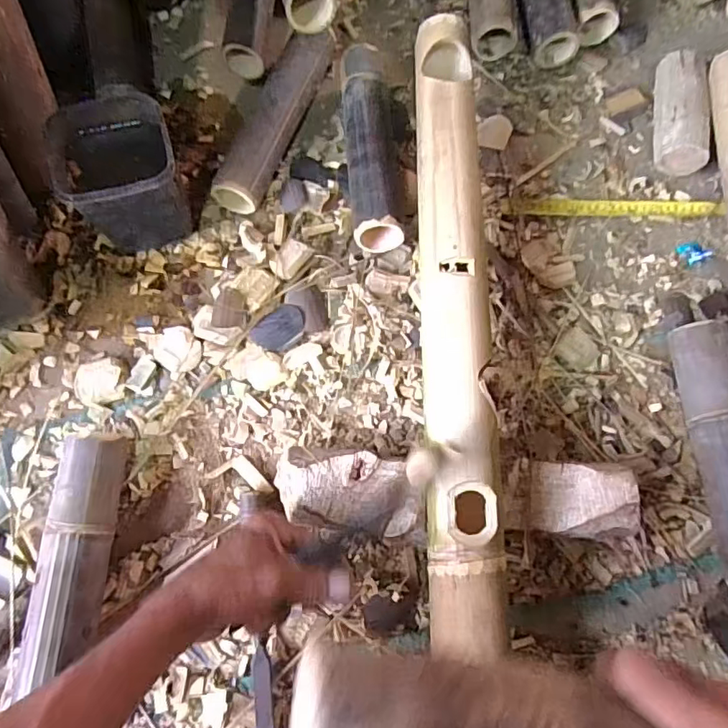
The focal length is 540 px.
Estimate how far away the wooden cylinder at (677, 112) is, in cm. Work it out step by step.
Opposite edges: (682, 49), (682, 176)
Physical size: about 16.2 cm
Size in pixels = 176 - 49 = 127 px
Depth = focal length * physical size / size in pixels = 540 * 16.2 / 127 = 68.9 cm
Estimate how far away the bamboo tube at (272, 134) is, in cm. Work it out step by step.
Opposite edges: (325, 31), (232, 212)
Physical size: about 24.8 cm
Size in pixels = sqrt((325 - 232)^2 + (212 - 31)^2) = 203 px
Depth = focal length * physical size / size in pixels = 540 * 24.8 / 203 = 66.0 cm
